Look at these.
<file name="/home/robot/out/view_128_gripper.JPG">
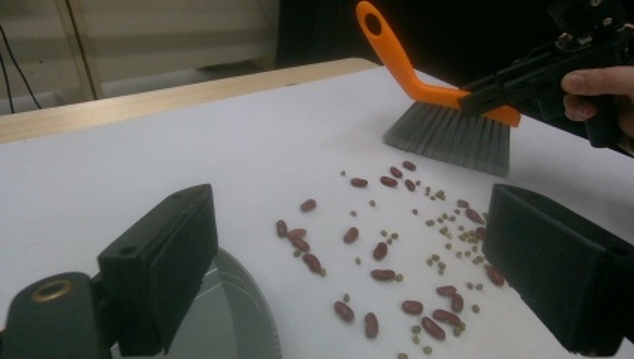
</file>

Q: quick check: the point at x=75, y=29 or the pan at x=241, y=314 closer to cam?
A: the pan at x=241, y=314
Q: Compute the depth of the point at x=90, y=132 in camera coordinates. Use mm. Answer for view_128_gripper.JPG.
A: 315mm
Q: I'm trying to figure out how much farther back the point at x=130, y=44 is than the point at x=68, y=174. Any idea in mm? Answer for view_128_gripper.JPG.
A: 1016mm
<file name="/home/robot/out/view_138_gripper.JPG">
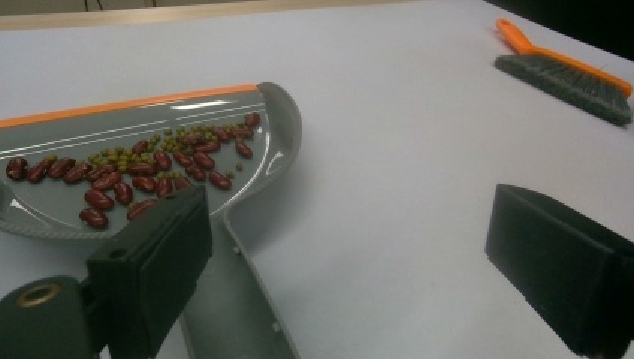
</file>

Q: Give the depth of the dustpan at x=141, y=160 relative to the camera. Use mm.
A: 179mm
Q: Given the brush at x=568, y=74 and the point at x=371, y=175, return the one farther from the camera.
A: the brush at x=568, y=74
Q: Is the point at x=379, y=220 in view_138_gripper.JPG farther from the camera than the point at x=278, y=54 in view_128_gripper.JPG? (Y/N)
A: N
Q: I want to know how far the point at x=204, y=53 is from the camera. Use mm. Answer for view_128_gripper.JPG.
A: 1490mm
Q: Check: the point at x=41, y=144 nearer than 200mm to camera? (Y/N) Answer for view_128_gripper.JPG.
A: N
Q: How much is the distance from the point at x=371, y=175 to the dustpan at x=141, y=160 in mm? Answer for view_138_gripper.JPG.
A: 141mm
